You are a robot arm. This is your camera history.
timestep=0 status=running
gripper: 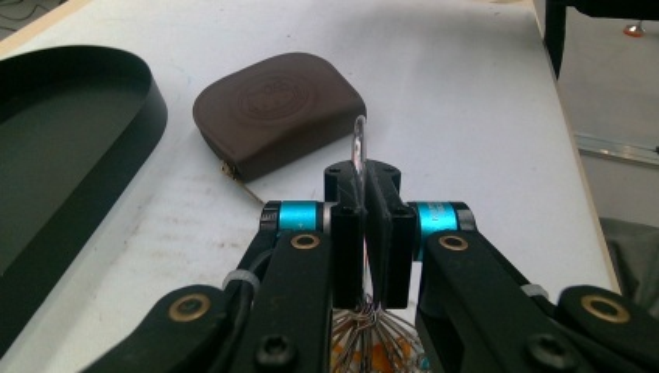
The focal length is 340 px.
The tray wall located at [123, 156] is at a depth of 21.1 cm.
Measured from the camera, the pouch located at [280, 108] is 22.1 cm away.
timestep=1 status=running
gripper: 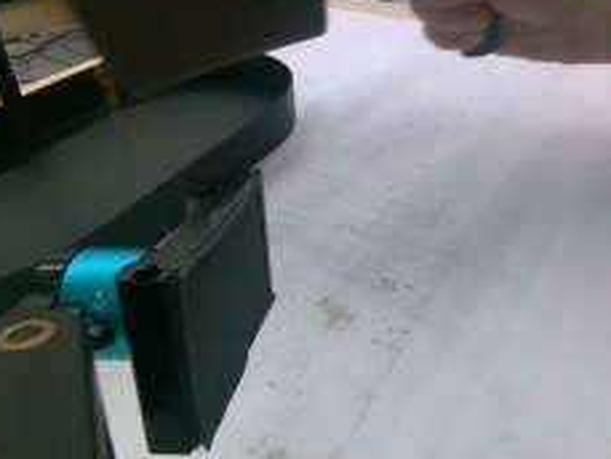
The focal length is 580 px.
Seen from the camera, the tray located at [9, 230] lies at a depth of 32.8 cm.
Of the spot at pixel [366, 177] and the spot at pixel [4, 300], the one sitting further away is the spot at pixel [366, 177].
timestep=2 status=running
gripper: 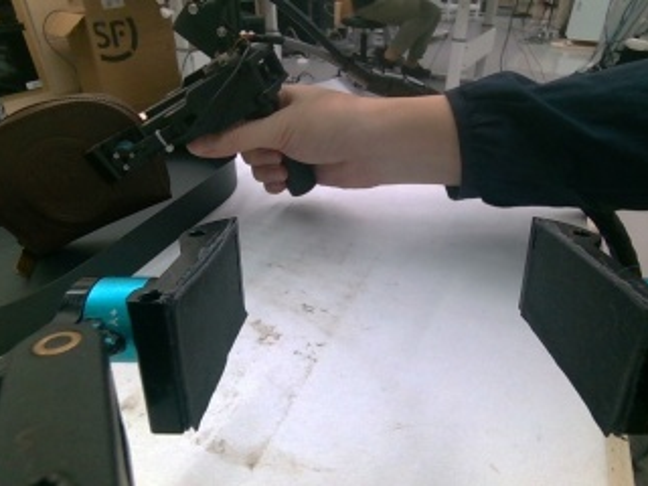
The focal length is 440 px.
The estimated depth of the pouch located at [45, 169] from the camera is 26.4 cm.
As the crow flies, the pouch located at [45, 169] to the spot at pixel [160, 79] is 257.7 cm.
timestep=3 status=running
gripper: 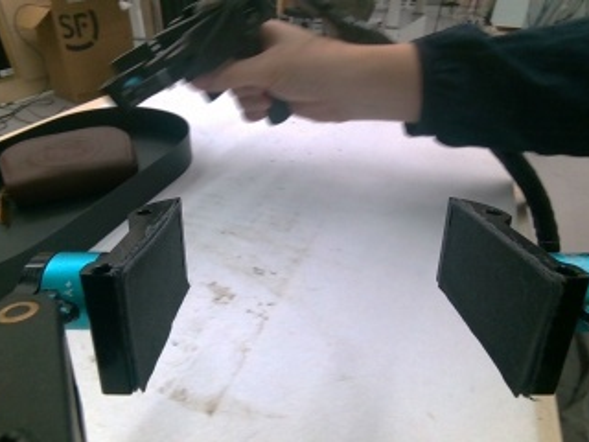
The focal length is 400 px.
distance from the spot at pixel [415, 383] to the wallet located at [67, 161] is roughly 30.8 cm
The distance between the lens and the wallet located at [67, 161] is 32.4 cm.
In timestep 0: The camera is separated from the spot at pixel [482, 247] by 7.3 cm.
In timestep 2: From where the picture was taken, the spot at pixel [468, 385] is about 21.8 cm away.
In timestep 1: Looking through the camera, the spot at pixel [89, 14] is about 24.1 cm away.
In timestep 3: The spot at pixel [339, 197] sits 34.9 cm from the camera.
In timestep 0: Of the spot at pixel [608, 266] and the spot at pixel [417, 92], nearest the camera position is the spot at pixel [608, 266].
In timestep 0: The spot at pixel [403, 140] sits 24.0 cm from the camera.
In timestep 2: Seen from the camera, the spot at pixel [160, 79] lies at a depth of 255.4 cm.
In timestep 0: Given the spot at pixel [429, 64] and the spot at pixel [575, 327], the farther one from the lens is the spot at pixel [429, 64].
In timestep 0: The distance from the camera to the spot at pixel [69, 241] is 18.1 cm.
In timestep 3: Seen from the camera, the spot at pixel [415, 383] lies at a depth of 20.1 cm.
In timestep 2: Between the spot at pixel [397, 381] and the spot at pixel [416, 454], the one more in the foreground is the spot at pixel [416, 454].
